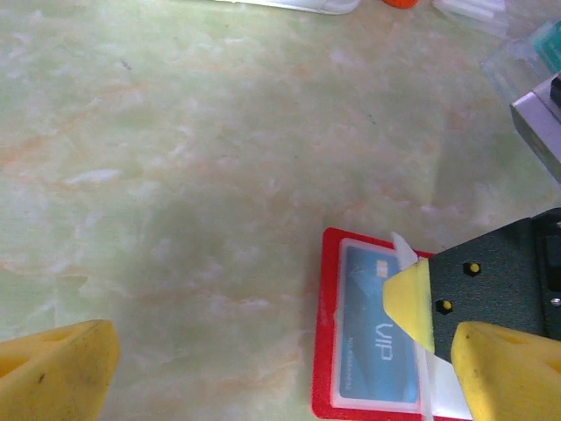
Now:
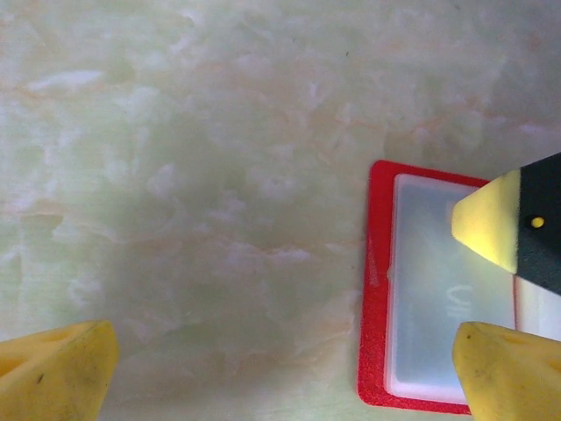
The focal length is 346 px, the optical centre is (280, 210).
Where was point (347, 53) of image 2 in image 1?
[296, 156]
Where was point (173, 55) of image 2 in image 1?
[171, 158]
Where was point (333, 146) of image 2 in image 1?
[286, 224]
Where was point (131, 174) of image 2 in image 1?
[138, 245]
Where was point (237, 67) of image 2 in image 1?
[217, 167]
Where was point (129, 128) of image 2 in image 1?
[138, 211]
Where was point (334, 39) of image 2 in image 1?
[287, 146]
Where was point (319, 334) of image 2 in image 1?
[276, 363]
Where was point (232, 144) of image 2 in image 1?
[213, 222]
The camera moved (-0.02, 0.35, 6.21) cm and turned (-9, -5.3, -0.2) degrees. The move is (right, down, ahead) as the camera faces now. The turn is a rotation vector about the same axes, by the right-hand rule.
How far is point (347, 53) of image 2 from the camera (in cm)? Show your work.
Same point in image 1: (296, 156)
Lens distortion: small
Corrected for the turn = (296, 156) rotated by (9, 5.3, 0.2) degrees = (330, 98)
Disparity in y = 98 - 53 = 45 px
Pixels from centre = 98 - 210 = -112 px
Depth = (focal length * move down - pixels from centre * move ahead) / disparity = (346 * 0.35 - (-112) * 6.21) / 45 = (121.1 - (-695.52)) / 45 = 816.62 / 45 = 18.1 cm
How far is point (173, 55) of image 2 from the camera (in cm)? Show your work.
Same point in image 1: (171, 158)
Lens distortion: small
Corrected for the turn = (171, 158) rotated by (9, 5.3, 0.2) degrees = (202, 102)
Disparity in y = 102 - 55 = 47 px
Pixels from centre = 102 - 210 = -108 px
Depth = (focal length * move down - pixels from centre * move ahead) / disparity = (346 * 0.35 - (-108) * 6.21) / 47 = (121.1 - (-670.68)) / 47 = 791.78 / 47 = 16.8 cm
